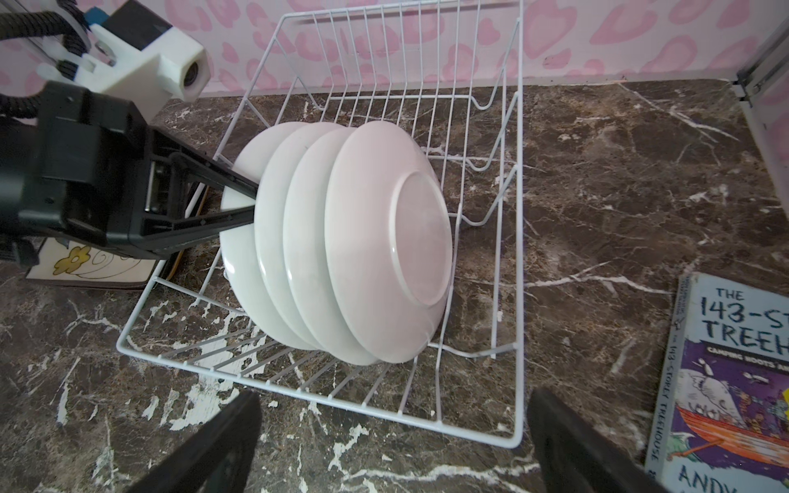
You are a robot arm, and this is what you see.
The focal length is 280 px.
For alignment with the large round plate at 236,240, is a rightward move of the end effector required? No.
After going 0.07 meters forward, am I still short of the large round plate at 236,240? Yes.
